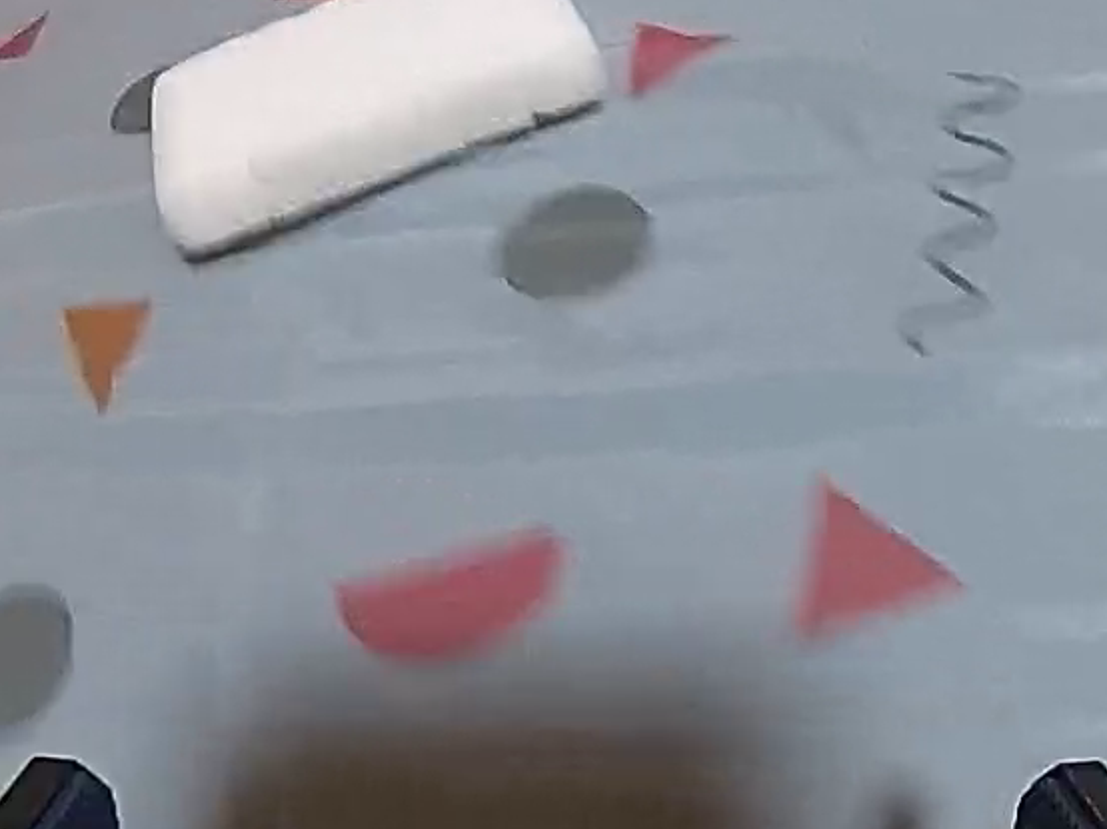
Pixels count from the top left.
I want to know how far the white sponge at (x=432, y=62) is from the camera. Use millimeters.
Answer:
250 mm
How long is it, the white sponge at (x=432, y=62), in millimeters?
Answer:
96 mm
